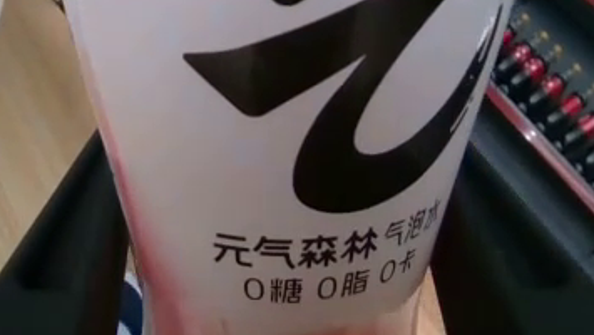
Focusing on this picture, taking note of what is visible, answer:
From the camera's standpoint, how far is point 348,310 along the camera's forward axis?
0.301ft

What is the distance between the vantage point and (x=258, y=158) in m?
0.073

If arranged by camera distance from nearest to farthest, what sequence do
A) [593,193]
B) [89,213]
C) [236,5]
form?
[236,5] < [89,213] < [593,193]

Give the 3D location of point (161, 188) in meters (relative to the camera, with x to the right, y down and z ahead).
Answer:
(-0.020, 0.003, 0.077)

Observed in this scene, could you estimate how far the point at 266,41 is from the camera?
2.54 inches

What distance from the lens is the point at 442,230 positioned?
10.6cm

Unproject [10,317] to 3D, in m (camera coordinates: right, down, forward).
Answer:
(-0.039, 0.021, 0.072)

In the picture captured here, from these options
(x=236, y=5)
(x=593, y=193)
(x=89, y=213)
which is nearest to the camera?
(x=236, y=5)

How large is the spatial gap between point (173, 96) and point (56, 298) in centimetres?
3.4

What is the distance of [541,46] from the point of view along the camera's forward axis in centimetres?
160.3

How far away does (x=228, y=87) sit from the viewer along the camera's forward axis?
2.65 inches

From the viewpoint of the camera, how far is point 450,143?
8.3 cm

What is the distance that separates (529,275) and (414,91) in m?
0.037

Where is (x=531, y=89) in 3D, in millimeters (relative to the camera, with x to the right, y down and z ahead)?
(656, -222, 1618)

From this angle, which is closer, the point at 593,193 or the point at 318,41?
the point at 318,41

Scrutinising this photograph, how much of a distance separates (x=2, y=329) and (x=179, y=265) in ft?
0.088

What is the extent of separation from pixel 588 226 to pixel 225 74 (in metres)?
1.852

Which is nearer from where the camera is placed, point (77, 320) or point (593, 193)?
point (77, 320)

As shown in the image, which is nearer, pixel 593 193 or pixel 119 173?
pixel 119 173

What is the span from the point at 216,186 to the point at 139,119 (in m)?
0.014

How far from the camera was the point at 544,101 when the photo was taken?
1.603 m

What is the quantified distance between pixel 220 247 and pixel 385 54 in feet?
0.120

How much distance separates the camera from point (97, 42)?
2.59 inches
